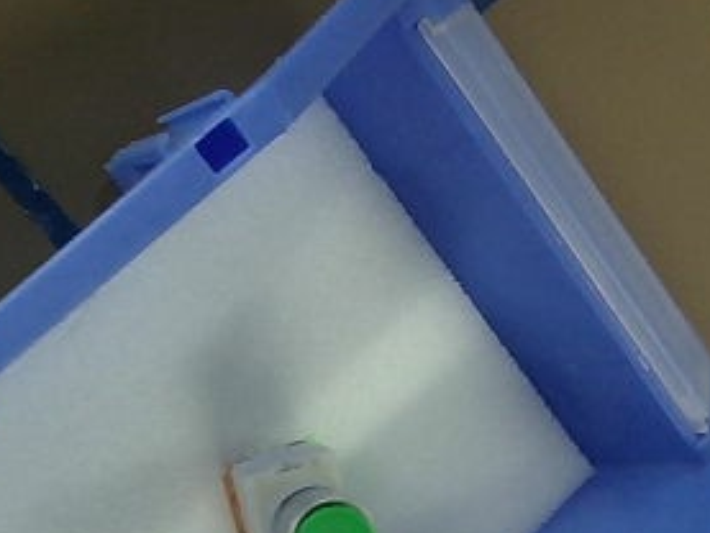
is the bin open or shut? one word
Open
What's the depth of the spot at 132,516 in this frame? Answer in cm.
The camera is 38.8 cm from the spot at 132,516.
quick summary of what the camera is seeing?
A view down into a blue bin with a pale lining, with a green round-topped device partly in frame at the bottom and a brown surface outside the bin.
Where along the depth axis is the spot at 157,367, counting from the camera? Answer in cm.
39.0 cm or so.
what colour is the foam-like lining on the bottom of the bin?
The lining is white.
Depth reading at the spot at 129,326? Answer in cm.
38.6 cm, roughly.
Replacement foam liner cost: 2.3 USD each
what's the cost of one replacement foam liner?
A replacement foam liner costs 2.3 USD.
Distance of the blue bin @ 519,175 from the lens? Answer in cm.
35.3 cm or so.
